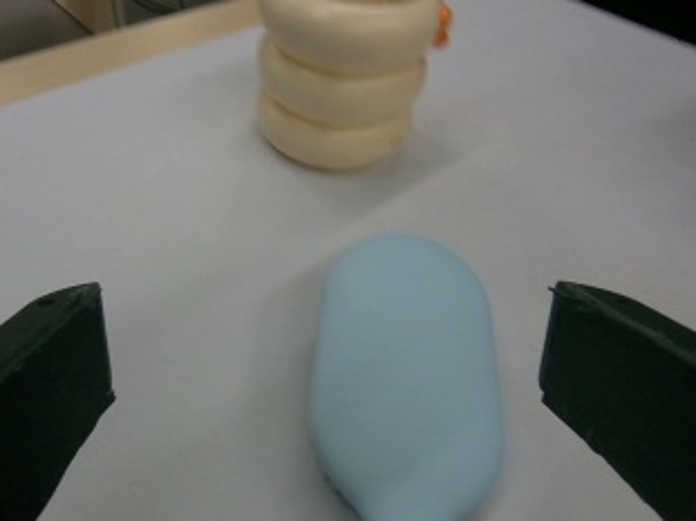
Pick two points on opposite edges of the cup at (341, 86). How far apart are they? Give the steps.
Real size ≈ 9.2 cm
Opposite edges: (262, 86), (421, 86)
Size in pixels = 421 - 262 = 159 px
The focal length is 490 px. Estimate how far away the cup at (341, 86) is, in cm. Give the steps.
Depth = focal length · real size / size in pixels = 490 · 9.2 / 159 = 28.4 cm
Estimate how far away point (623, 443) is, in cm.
7.7
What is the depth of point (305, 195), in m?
0.30
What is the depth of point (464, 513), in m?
0.18
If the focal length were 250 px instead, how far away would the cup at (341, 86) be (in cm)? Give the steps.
Depth = focal length · real size / size in pixels = 250 · 9.2 / 159 = 14.5 cm
